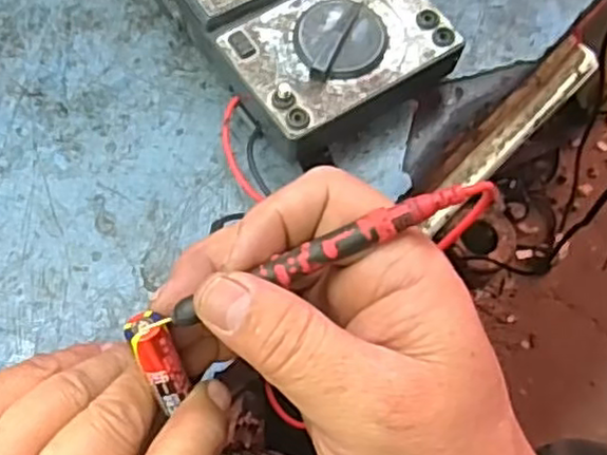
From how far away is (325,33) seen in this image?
37.2 cm

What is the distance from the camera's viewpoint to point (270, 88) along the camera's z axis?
1.187 ft

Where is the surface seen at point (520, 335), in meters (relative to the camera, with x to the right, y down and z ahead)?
(0.338, 0.169, 1.224)

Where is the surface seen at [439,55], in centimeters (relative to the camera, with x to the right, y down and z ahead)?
(6.7, -8.7, 37.7)

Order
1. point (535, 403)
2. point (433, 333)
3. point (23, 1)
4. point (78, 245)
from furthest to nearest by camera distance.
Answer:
point (535, 403), point (23, 1), point (78, 245), point (433, 333)

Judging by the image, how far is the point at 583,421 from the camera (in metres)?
1.186

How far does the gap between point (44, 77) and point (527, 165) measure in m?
1.056

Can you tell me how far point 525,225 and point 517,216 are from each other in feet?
0.111

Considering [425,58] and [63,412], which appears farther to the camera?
[425,58]

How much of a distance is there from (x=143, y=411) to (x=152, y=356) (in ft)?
0.067

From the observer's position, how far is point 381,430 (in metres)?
0.216

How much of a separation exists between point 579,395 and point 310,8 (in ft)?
3.224

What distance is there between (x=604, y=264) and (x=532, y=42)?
3.085 feet

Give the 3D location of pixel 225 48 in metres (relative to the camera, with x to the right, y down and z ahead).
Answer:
(-0.041, -0.092, 0.369)

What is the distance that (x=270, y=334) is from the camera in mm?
218

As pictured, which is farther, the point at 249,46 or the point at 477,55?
the point at 477,55

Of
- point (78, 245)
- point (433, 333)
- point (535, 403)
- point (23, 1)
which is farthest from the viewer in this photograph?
point (535, 403)

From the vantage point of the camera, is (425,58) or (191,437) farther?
(425,58)

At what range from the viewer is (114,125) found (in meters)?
0.394

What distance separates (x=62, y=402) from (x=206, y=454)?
0.165 ft

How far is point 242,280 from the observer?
0.733 feet

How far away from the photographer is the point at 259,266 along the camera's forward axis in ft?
0.775

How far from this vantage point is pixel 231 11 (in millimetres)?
371
